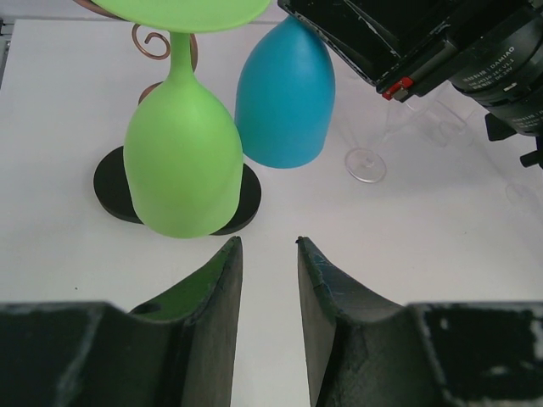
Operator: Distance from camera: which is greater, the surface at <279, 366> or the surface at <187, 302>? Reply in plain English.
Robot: When the surface at <279, 366> and the surface at <187, 302> are compared by camera distance, the farther is the surface at <279, 366>.
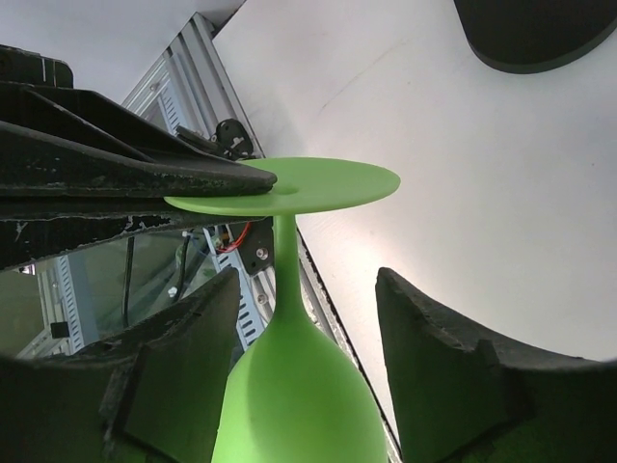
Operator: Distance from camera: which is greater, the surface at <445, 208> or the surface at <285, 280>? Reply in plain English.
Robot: When the surface at <445, 208> and the surface at <285, 280> are compared by camera distance, the farther is the surface at <445, 208>.
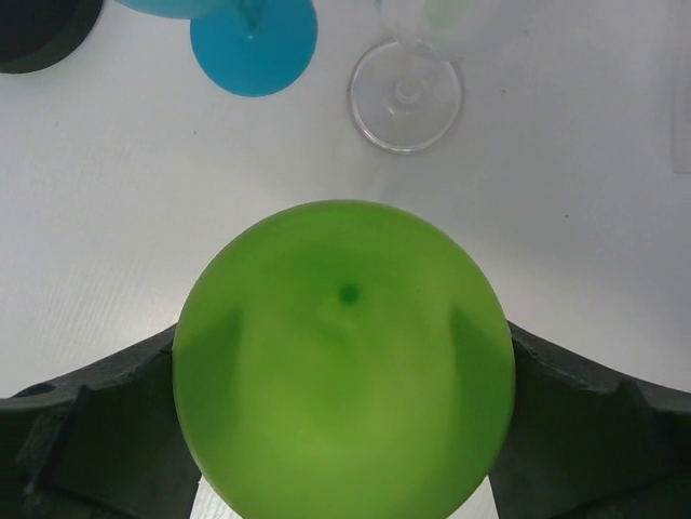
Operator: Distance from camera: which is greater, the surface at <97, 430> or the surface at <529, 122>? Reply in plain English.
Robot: When the surface at <97, 430> and the surface at <529, 122> are compared by camera distance, the farther is the surface at <529, 122>.
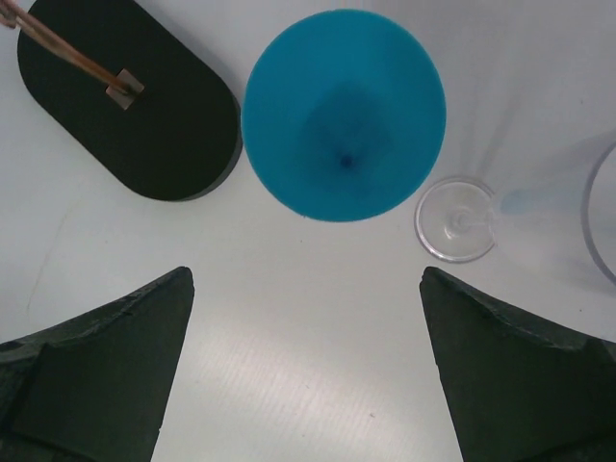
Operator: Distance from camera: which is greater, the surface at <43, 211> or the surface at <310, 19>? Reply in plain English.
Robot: When the surface at <43, 211> and the surface at <310, 19> are compared by camera distance, the farther is the surface at <43, 211>.
